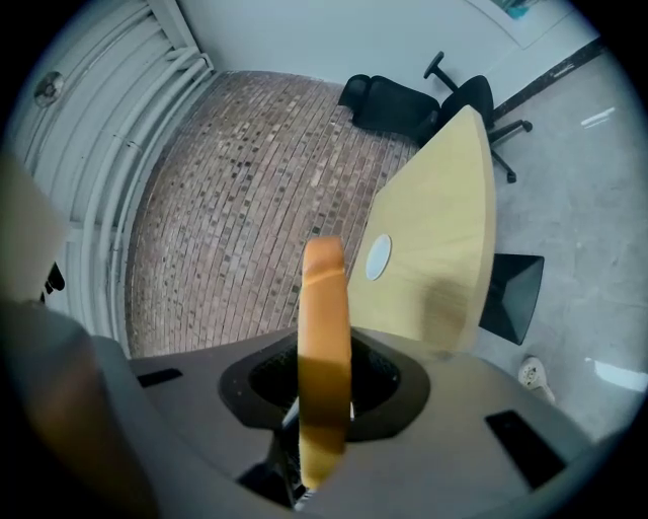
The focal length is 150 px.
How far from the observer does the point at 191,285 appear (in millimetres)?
867

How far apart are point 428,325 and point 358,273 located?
446mm

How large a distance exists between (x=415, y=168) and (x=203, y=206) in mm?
1229

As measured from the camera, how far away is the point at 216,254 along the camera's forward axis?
884 mm

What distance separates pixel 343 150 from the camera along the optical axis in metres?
0.948

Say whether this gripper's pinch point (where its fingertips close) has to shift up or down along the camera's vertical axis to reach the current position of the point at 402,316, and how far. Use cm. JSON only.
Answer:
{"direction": "down", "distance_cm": 7.2}

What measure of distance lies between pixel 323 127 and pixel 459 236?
119.6cm

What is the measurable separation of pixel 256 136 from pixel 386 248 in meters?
1.180

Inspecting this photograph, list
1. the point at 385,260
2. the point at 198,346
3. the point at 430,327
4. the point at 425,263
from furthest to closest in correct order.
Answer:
1. the point at 198,346
2. the point at 385,260
3. the point at 425,263
4. the point at 430,327

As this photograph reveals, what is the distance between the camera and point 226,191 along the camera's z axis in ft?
2.902

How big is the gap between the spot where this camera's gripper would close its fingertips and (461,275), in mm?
221

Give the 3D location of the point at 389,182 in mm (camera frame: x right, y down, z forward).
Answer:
(287, -327, 619)

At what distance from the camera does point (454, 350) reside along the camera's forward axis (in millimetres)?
148

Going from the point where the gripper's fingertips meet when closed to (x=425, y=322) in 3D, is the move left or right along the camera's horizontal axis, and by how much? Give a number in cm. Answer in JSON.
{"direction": "right", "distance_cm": 17.5}

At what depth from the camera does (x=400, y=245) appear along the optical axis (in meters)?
0.386

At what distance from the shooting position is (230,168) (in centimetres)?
88.3

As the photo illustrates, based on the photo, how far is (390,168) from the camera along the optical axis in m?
0.977

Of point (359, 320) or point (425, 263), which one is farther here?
point (359, 320)

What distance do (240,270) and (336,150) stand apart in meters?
1.033

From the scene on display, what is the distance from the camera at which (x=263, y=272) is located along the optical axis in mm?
913

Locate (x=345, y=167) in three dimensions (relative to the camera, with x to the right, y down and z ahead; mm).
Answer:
(139, -598, 950)

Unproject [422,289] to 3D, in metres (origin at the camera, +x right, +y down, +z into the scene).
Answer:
(0.182, 0.063, 0.255)

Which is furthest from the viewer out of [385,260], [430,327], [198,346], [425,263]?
[198,346]

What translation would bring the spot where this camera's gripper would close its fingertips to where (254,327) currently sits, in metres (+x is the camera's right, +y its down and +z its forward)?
(-0.463, 0.426, 0.805)

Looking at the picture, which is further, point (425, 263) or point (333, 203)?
point (333, 203)

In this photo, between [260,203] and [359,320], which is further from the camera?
[260,203]

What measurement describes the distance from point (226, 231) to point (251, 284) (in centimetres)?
38.2
